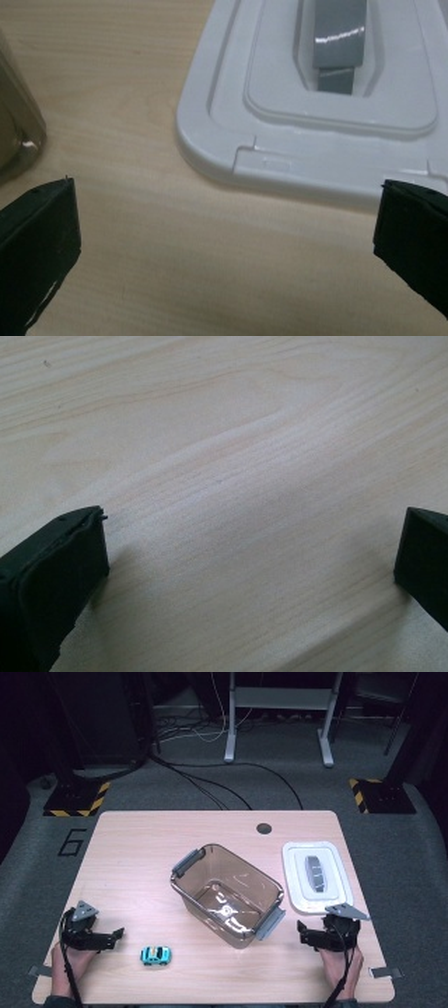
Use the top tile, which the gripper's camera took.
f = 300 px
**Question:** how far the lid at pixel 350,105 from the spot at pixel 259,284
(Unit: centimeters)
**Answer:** 10.2 centimeters

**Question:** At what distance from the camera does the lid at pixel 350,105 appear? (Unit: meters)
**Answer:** 0.163 meters

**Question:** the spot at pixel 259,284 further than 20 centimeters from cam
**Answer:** no

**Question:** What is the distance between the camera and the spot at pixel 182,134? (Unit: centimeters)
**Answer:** 15.3 centimeters

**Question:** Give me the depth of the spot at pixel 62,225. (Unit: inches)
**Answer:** 2.8 inches

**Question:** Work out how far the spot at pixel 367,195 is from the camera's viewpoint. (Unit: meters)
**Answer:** 0.140 meters

